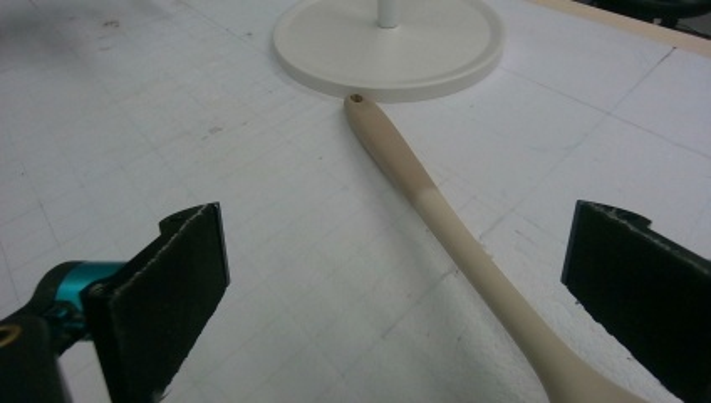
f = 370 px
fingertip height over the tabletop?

Around 7.1 centimeters.

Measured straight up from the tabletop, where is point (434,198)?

Around 2.2 centimeters.

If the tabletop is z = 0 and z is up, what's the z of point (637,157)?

Around 0.0 centimeters.

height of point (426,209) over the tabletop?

Around 1.8 centimeters.

